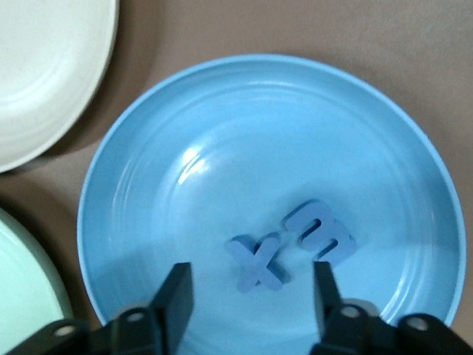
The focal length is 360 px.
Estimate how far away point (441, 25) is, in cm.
18.3
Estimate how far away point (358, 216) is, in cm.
19.1
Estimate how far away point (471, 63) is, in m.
0.18
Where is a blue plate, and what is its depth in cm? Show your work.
Location: (208, 153)
Endpoints: (78, 212), (461, 212)
Apparent size = 461 - 78 = 383 px
Real size ~ 18.9 cm
Distance = focal length * real size / apparent size = 360 * 18.9 / 383 = 17.8 cm
